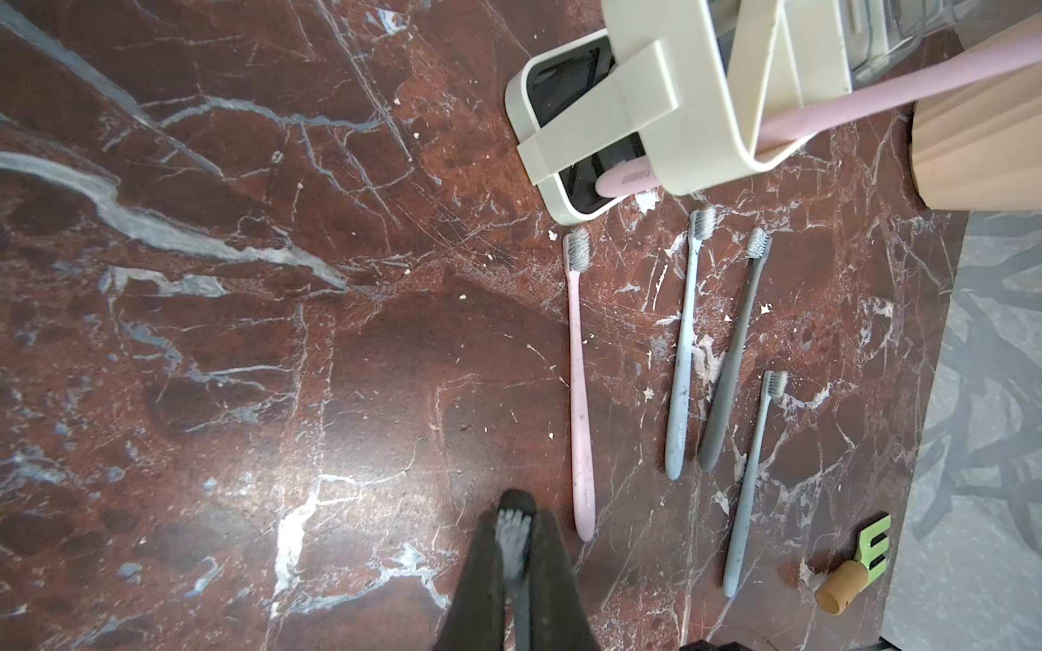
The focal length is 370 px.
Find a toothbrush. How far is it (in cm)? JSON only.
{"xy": [703, 218], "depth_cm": 25.4}
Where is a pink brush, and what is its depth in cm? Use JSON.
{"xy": [577, 240], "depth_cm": 20.8}
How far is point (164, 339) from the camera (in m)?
0.143
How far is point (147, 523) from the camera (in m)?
0.145
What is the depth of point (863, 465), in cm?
42.2
